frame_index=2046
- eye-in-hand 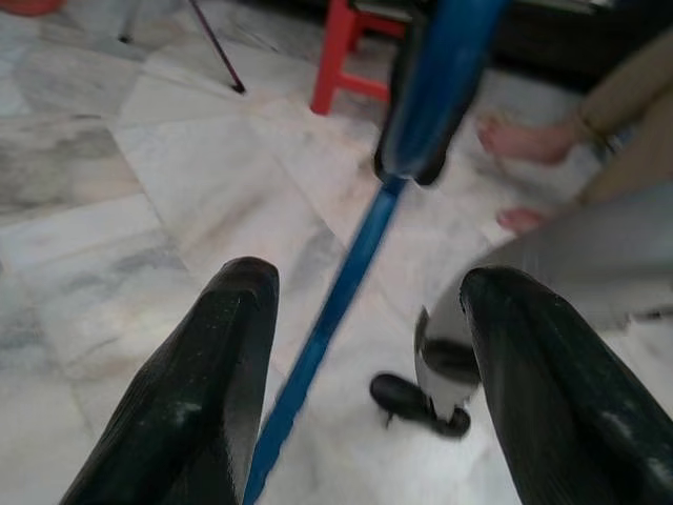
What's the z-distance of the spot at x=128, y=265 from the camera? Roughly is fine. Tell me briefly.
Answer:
Its depth is about 895 mm.
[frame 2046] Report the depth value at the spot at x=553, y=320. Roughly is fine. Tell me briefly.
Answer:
I'd say 71 mm.
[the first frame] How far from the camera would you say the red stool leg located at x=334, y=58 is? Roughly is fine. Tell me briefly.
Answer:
Somewhere near 1055 mm.
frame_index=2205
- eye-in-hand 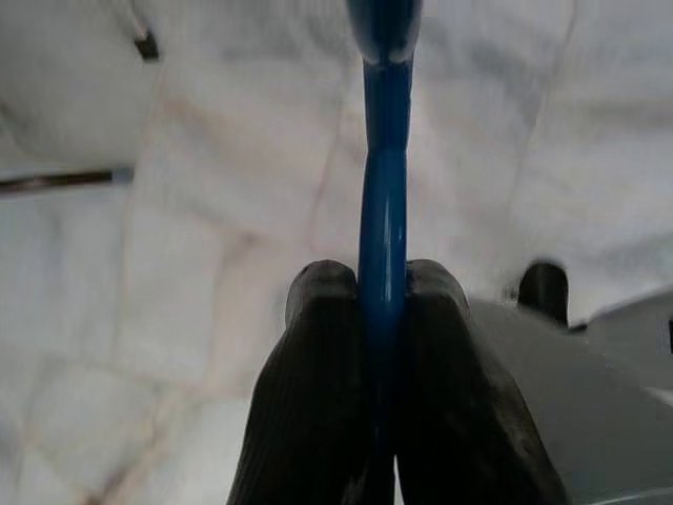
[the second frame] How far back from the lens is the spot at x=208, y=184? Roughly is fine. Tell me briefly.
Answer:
That's 636 mm.
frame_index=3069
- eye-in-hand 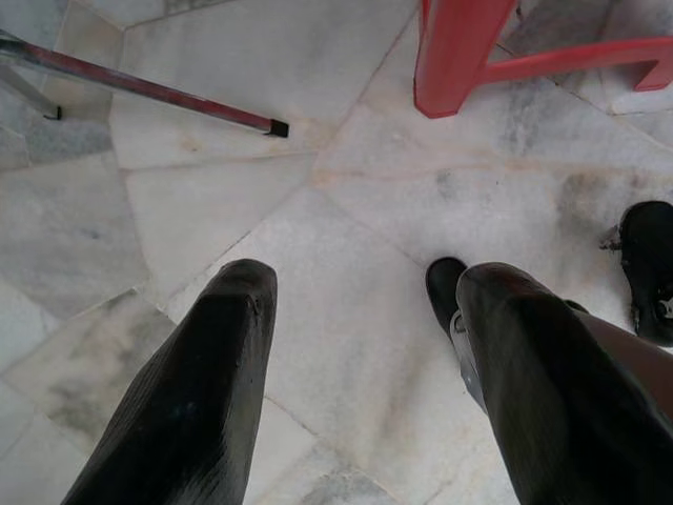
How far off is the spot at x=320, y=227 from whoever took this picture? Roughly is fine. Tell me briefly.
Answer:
It's about 661 mm away.
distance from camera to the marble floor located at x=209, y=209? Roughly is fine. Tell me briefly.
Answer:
It's about 688 mm away.
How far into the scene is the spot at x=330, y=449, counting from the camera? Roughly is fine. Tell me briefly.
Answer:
Around 676 mm.
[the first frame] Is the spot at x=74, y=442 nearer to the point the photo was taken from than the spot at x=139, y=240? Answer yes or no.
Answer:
yes
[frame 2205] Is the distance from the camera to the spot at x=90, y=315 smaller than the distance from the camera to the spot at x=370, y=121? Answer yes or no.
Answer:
no
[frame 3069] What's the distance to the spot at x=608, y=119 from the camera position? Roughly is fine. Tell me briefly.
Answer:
600 mm or so.
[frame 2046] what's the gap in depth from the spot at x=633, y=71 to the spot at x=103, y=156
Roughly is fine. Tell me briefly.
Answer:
It's 168 mm deeper.
